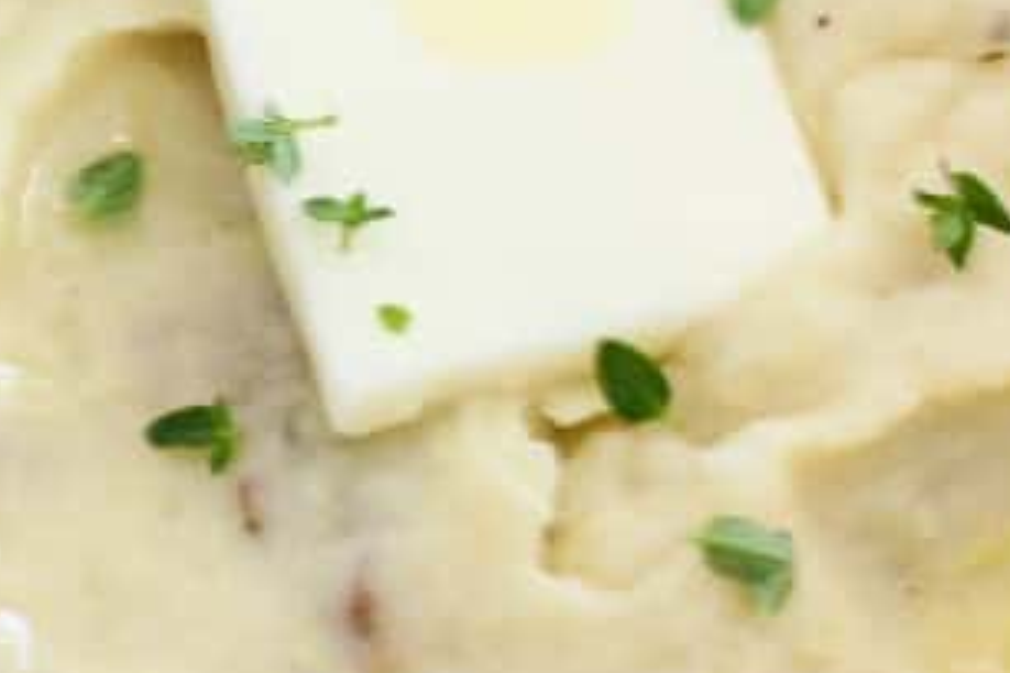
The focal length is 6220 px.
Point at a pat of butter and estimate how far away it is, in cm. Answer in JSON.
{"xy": [506, 120], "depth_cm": 37.6}
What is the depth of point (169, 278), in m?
0.377
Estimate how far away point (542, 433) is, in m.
0.369
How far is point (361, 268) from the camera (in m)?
0.368
